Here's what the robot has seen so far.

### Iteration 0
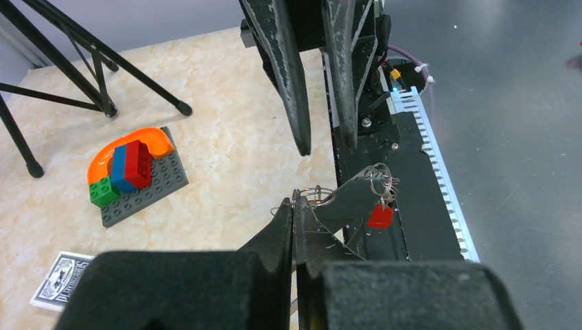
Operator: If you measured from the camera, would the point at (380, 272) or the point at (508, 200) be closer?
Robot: point at (380, 272)

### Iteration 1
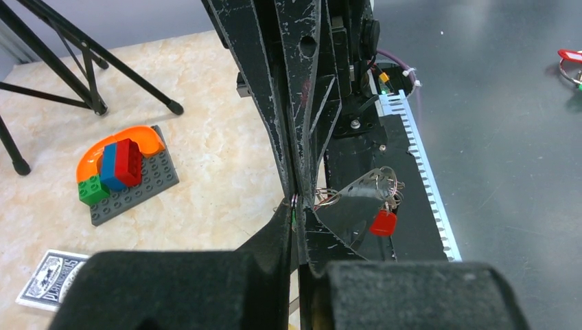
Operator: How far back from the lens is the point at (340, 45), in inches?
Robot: 6.5
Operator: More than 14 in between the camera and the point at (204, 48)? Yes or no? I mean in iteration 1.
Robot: yes

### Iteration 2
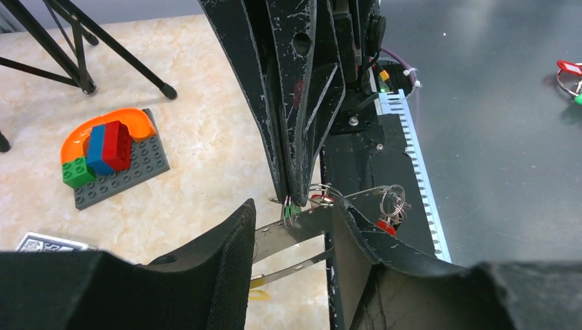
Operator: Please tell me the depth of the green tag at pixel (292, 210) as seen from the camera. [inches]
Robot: 6.2
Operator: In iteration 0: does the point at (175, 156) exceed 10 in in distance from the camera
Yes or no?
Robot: yes
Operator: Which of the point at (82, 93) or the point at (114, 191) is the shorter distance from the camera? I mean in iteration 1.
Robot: point at (114, 191)

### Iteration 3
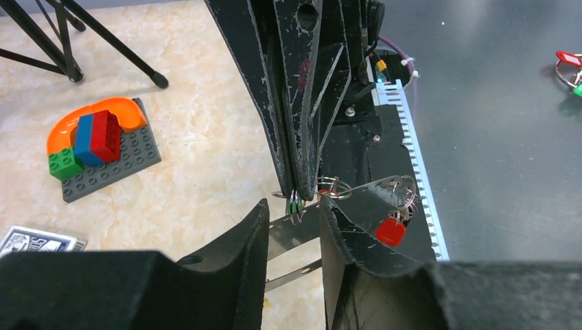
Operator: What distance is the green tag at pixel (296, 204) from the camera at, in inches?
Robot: 5.8
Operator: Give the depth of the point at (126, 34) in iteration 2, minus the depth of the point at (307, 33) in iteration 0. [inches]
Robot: 17.5

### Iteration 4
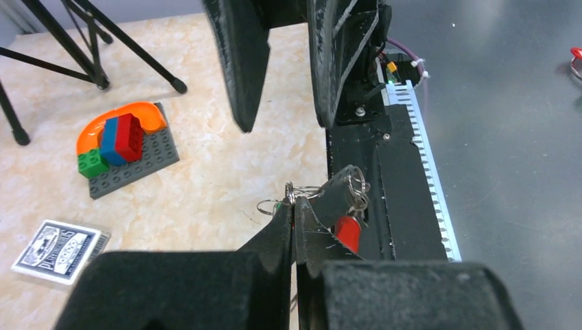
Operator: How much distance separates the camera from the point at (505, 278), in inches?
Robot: 11.4
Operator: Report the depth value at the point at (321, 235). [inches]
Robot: 3.8
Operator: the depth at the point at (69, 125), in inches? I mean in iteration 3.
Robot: 16.1
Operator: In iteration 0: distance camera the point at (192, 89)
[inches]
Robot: 21.5
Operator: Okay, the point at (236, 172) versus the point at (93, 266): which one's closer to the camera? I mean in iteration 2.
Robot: point at (93, 266)
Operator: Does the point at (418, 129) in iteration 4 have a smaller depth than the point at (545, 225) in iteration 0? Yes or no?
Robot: no
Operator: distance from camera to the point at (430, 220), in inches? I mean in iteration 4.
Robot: 12.9
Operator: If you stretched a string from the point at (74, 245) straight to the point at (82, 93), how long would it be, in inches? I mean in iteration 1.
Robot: 9.9
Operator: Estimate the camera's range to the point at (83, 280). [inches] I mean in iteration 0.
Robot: 1.3
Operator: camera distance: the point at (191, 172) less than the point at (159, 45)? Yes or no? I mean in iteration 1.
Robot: yes
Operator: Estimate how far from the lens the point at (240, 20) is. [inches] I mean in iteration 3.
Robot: 4.4
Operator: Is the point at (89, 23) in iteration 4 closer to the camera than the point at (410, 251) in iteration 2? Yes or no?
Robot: no
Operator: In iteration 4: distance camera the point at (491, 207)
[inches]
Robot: 12.9
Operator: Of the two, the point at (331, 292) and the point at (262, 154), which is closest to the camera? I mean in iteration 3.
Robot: point at (331, 292)
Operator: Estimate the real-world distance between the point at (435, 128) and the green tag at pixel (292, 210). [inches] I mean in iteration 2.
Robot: 12.7
